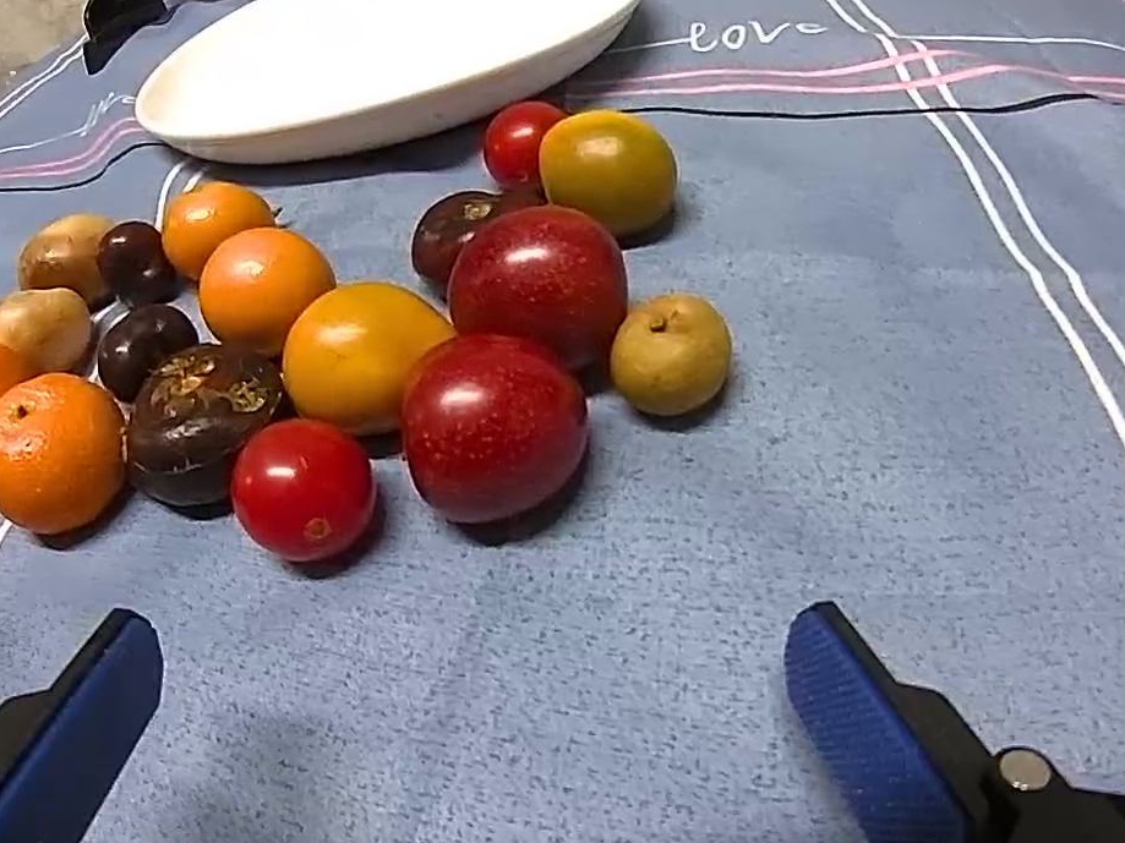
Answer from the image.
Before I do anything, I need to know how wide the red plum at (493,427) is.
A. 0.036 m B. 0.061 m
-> A
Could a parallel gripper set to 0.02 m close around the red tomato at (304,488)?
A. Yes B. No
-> B
